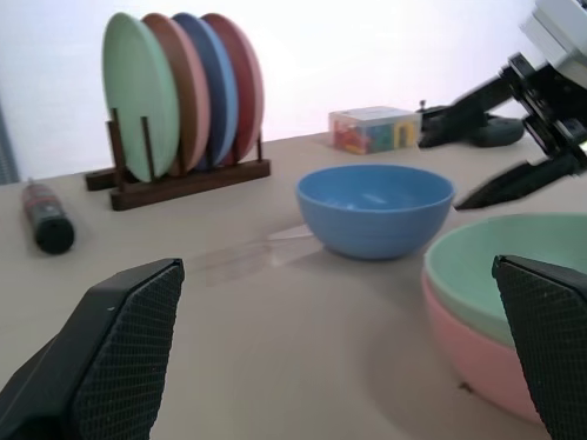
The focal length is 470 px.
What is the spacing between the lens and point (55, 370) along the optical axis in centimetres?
6.1

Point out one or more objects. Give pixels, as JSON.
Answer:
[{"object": "pink bowl", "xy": [477, 355]}]

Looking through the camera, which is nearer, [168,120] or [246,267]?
[246,267]

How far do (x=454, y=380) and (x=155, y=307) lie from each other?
0.665ft

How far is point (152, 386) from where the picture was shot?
0.270 feet

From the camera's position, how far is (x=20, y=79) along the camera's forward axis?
749 millimetres

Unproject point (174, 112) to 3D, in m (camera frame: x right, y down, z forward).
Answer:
(-0.135, -0.122, 0.534)

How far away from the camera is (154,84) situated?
520 mm

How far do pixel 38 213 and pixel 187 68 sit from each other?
215 mm

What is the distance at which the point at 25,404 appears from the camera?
5.6 cm

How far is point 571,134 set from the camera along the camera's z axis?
28.1cm

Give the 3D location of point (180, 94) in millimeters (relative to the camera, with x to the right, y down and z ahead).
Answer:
(-128, -142, 532)

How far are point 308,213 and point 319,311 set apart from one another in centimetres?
9.0

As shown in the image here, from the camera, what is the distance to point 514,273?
95 mm

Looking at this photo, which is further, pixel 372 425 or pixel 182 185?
pixel 182 185

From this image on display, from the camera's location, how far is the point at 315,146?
2.657 ft

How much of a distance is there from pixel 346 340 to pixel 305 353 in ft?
0.089

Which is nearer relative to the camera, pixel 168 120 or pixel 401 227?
pixel 401 227
